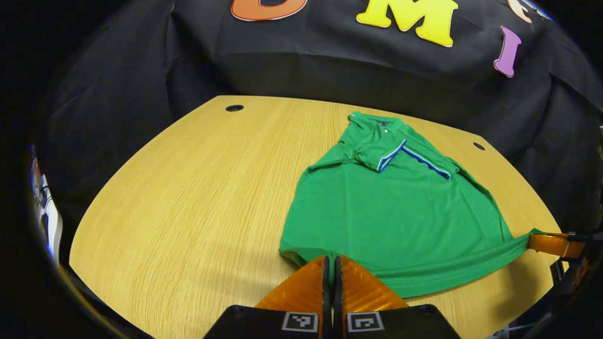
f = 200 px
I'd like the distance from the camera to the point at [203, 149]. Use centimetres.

About 34.6 cm.

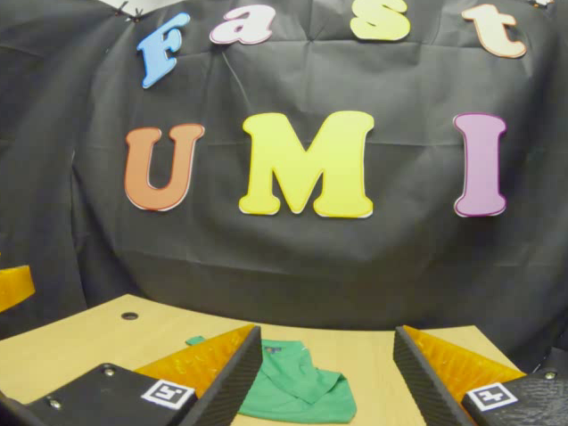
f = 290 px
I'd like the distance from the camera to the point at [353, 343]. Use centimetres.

About 61.4 cm.

